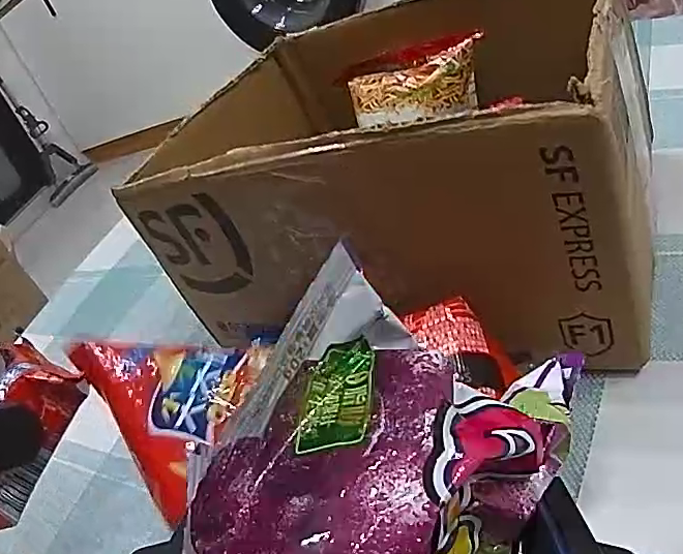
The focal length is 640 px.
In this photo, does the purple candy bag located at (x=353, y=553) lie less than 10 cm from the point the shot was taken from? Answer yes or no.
Yes.
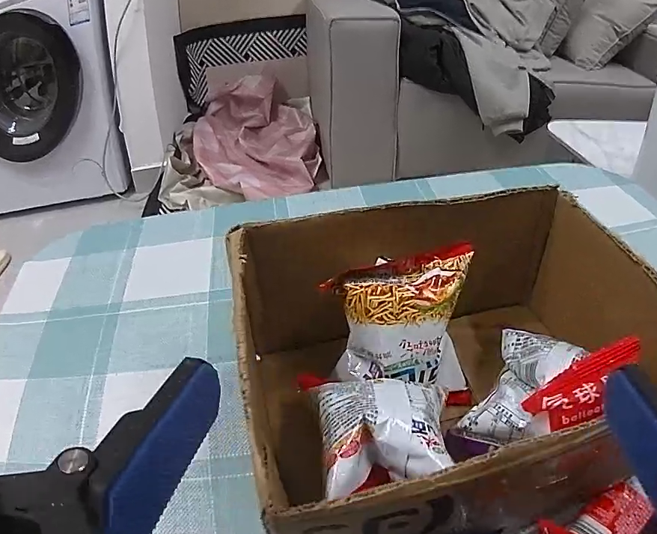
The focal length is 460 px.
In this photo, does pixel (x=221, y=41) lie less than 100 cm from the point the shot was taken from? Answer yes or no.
No.
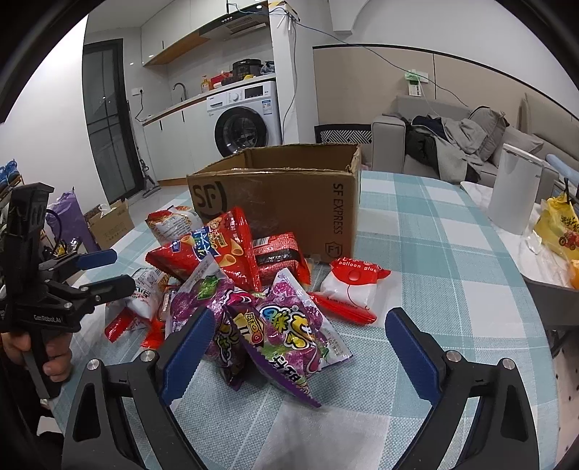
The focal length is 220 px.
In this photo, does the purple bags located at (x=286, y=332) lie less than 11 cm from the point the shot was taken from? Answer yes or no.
No.
